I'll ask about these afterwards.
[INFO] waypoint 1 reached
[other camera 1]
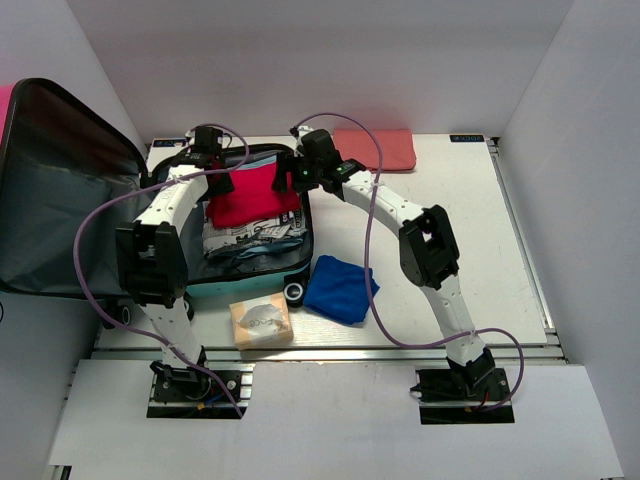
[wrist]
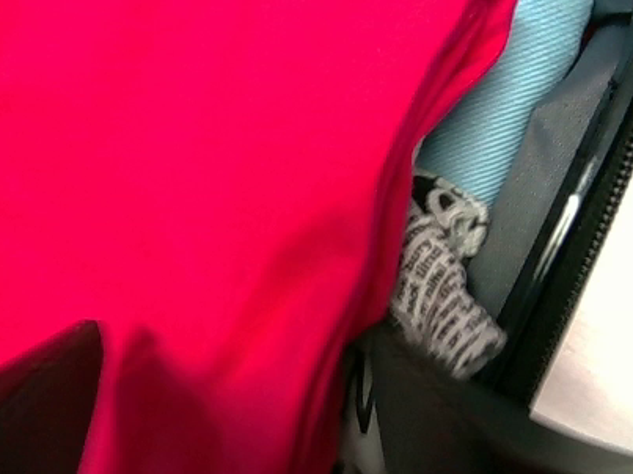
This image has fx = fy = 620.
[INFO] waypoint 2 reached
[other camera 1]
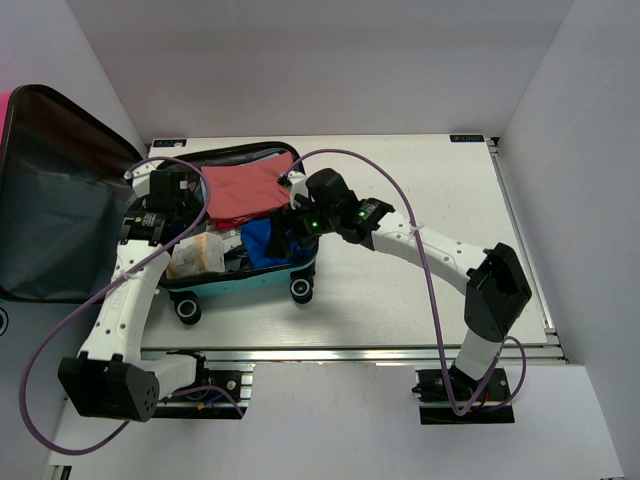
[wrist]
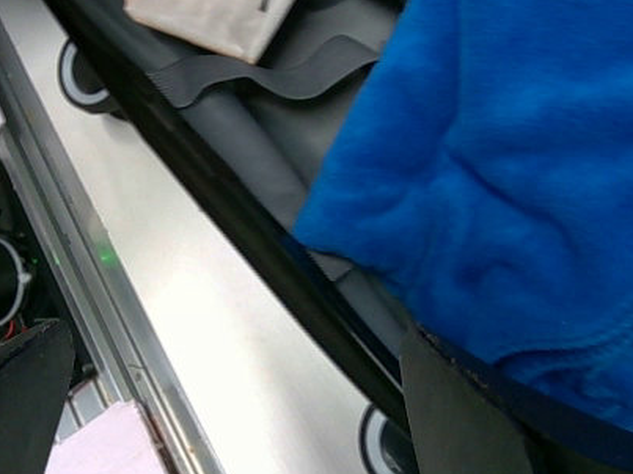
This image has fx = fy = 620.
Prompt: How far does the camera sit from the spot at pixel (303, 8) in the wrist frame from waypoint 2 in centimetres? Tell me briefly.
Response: About 32.0 centimetres from the camera.

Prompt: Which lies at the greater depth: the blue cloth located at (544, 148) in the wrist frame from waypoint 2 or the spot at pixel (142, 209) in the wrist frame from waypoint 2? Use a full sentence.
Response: I'd go with the spot at pixel (142, 209) in the wrist frame from waypoint 2.

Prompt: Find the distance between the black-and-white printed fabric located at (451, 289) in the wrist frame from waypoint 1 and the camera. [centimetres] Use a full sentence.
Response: The black-and-white printed fabric located at (451, 289) in the wrist frame from waypoint 1 sits about 13.3 centimetres away.

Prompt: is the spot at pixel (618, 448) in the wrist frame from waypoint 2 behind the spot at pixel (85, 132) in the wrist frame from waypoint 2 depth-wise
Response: No.

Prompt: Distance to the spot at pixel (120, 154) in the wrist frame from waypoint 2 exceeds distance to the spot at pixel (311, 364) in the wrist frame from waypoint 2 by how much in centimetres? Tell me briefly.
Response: About 7.0 centimetres.

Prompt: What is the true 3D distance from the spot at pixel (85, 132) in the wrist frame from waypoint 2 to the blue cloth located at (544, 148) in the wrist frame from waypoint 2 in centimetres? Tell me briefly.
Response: Roughly 33.1 centimetres.

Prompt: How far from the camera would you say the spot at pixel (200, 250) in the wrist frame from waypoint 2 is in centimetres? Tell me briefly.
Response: It's roughly 37.8 centimetres from the lens.

